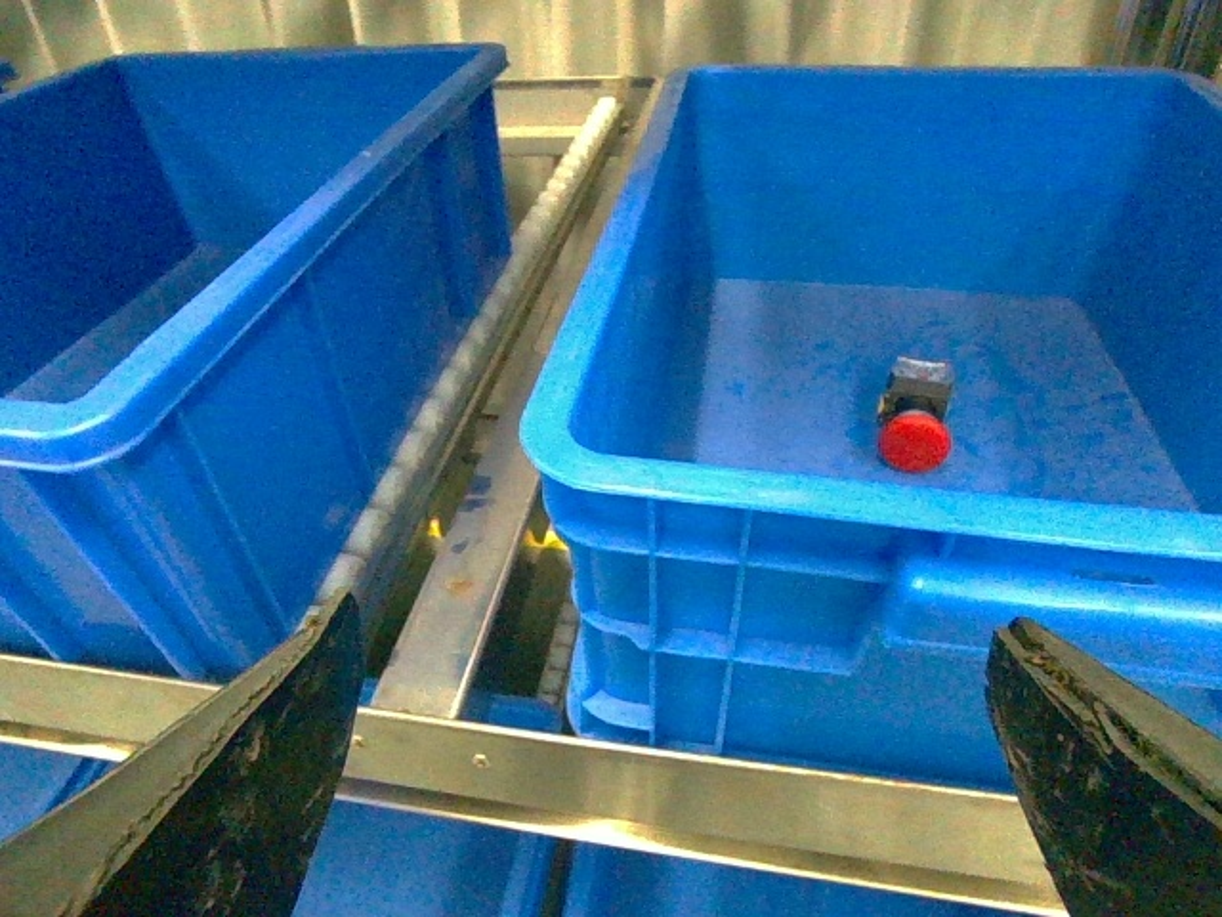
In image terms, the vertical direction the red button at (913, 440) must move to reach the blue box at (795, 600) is down.
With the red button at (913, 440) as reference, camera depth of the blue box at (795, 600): closer.
